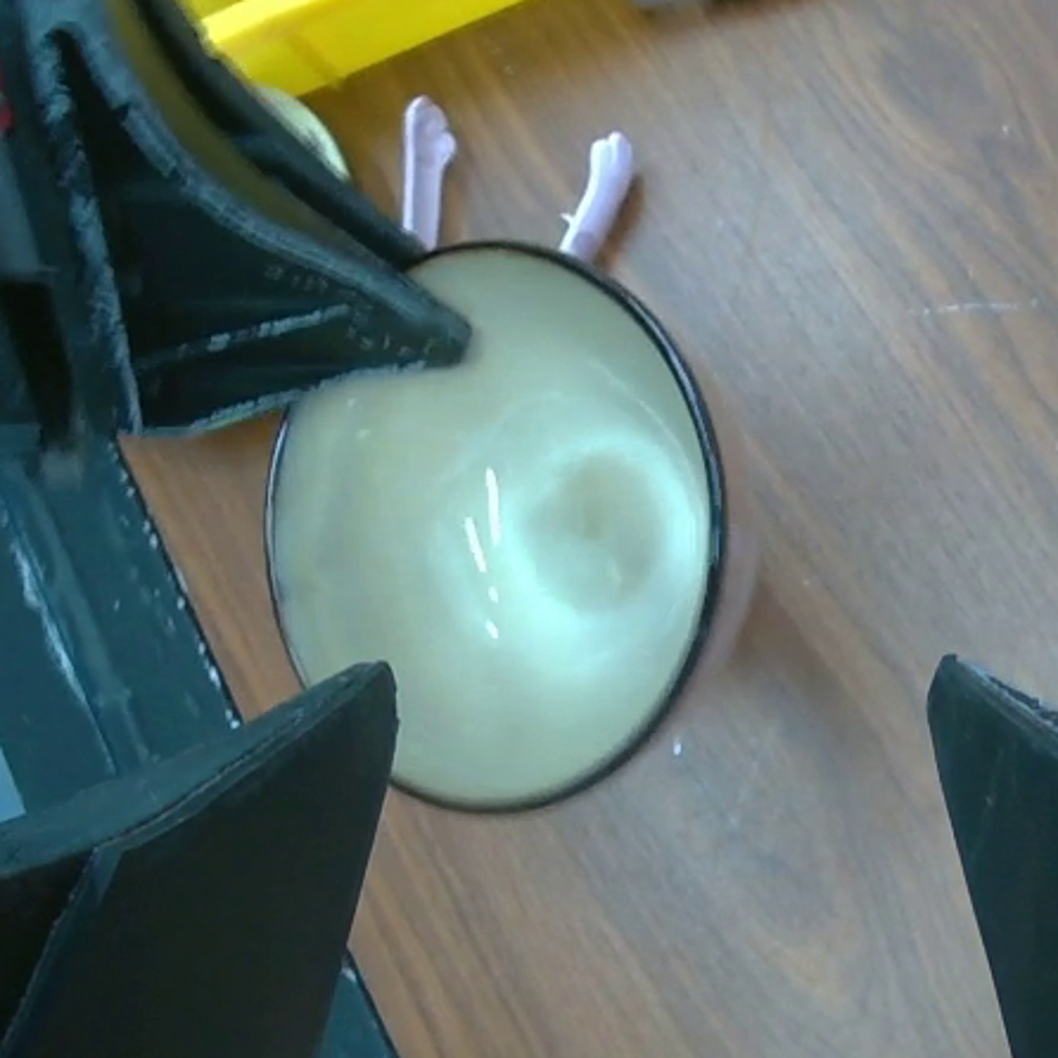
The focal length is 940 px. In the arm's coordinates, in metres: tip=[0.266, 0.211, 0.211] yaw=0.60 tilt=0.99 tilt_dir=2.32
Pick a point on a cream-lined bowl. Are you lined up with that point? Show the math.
Cream-lined bowl: pixel (499, 527)
Where the gripper would land if it went straight down: (703, 676)
Offset right in the image ≈ -0.072 m
Offset up in the image ≈ 0.041 m
Image right, in the arm's axes = (cos(yaw), sin(yaw)) = (cos(0.60), sin(0.60)) = (0.825, 0.565)
Image up, in the arm's axes = (-sin(yaw), cos(yaw)) = (-0.565, 0.825)
Move = offset right × image right + offset up × image up = -0.072 × (0.825, 0.565) + 0.041 × (-0.565, 0.825) = (-0.083, -0.007) m
New position = tip + move = (0.266, 0.211) + (-0.083, -0.007) = (0.183, 0.204) m
Distance to move = √((-0.083)² + (-0.007)²) = 0.083 m
Lined up (within 0.02 m)? 0.083 ≥ 0.02, so no
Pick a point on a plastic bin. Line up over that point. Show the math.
Plastic bin: pixel (295, 36)
Where the gripper would land if it went straight down: (703, 676)
Offset right in the image ≈ -0.185 m
Offset up in the image ≈ 0.247 m
Image right, in the arm's axes = (cos(yaw), sin(yaw)) = (cos(0.60), sin(0.60)) = (0.825, 0.565)
Image up, in the arm's axes = (-sin(yaw), cos(yaw)) = (-0.565, 0.825)
Move = offset right × image right + offset up × image up = -0.185 × (0.825, 0.565) + 0.247 × (-0.565, 0.825) = (-0.292, 0.099) m
New position = tip + move = (0.266, 0.211) + (-0.292, 0.099) = (-0.026, 0.310) m
Distance to move = √((-0.292)² + 0.099²) = 0.308 m
Lined up to begin with (within 0.02 m)? 0.308 ≥ 0.02, so no
